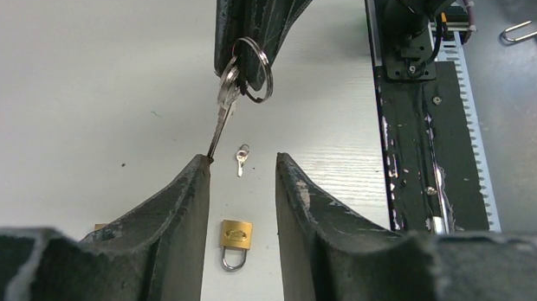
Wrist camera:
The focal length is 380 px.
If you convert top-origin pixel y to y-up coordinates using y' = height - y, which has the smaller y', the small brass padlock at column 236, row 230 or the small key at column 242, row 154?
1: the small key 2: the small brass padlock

2

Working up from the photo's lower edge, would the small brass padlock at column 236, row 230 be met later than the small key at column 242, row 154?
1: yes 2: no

2

